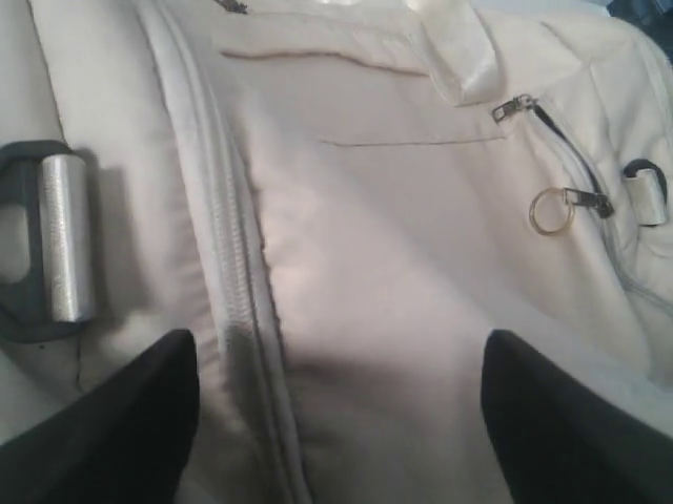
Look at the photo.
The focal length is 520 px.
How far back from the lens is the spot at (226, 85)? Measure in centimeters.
15.3 cm
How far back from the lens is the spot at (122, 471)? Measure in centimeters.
8.1 cm
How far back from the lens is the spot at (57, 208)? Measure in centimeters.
12.4 cm
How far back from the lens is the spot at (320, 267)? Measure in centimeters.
13.5 cm
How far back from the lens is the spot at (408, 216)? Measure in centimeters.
30.0 cm
